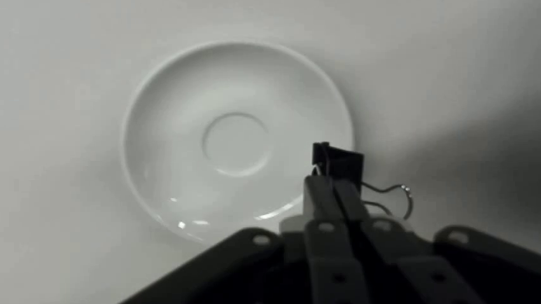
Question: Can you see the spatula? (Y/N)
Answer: N

Question: I'd like the distance from the camera to the white plate seen at (237, 76). Use centimetres.
Answer: Approx. 22.9 centimeters

